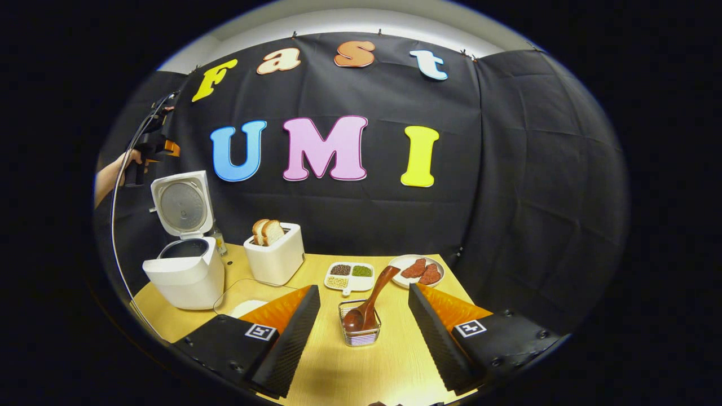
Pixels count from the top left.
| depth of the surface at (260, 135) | 24.9 in |
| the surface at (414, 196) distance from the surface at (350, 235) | 14.0 in |
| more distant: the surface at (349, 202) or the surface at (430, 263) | The surface at (349, 202) |
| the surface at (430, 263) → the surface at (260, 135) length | 36.1 in |
